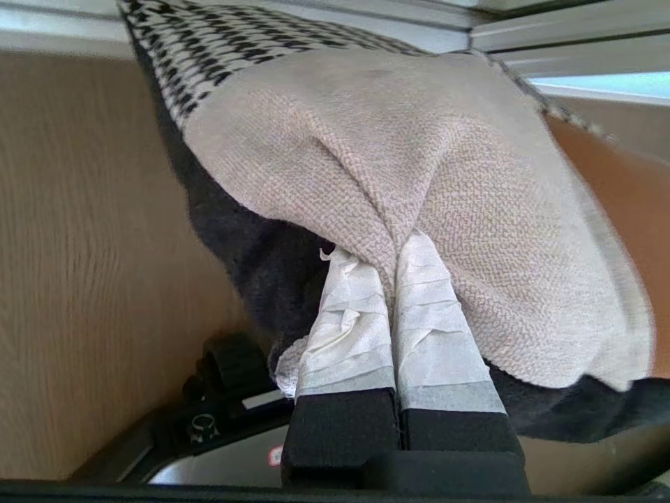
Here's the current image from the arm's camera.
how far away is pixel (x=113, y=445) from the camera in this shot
Roughly 608 mm

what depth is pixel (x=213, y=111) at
Roughly 143 mm

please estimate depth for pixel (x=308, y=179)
Roughly 114 mm

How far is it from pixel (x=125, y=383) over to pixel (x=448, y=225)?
Roughly 599 mm

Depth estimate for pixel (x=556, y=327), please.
Roughly 124 mm

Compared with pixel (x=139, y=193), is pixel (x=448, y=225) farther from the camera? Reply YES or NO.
NO

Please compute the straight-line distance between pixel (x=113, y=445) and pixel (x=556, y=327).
Roughly 648 mm

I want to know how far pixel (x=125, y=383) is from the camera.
Roughly 603 mm

